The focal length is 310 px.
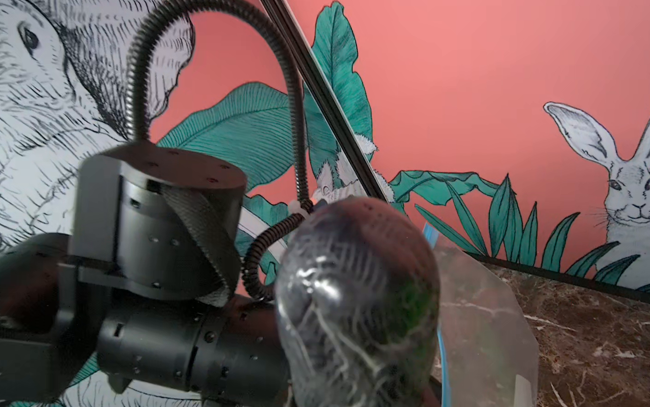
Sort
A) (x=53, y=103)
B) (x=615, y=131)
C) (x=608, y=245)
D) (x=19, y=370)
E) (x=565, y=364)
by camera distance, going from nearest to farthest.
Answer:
(x=19, y=370)
(x=615, y=131)
(x=565, y=364)
(x=608, y=245)
(x=53, y=103)

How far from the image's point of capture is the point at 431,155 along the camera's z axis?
24.49 inches

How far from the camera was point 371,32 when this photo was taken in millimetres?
566

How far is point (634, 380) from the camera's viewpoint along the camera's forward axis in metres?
0.344

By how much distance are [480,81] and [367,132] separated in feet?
1.020

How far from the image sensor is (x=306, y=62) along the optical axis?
0.728 metres

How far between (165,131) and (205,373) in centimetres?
55.2

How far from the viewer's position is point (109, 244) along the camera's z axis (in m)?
0.143

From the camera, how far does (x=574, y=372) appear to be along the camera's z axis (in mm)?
388

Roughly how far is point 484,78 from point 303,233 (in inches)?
19.22

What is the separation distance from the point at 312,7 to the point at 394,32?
0.208 meters

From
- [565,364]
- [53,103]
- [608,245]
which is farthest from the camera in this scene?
[53,103]

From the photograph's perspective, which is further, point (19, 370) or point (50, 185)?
point (50, 185)

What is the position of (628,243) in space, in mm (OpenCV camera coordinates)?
(445, 54, 414)

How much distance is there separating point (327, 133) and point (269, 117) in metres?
0.149

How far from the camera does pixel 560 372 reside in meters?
0.397

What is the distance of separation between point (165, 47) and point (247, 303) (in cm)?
58.5

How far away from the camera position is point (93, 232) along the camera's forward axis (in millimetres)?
142

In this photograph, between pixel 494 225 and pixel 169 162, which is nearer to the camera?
pixel 169 162

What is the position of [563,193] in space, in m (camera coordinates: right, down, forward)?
(0.370, -0.014, 0.451)

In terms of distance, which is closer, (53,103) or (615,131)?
(615,131)

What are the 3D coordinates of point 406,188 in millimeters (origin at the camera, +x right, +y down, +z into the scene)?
(203, -32, 744)

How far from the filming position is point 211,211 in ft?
0.462
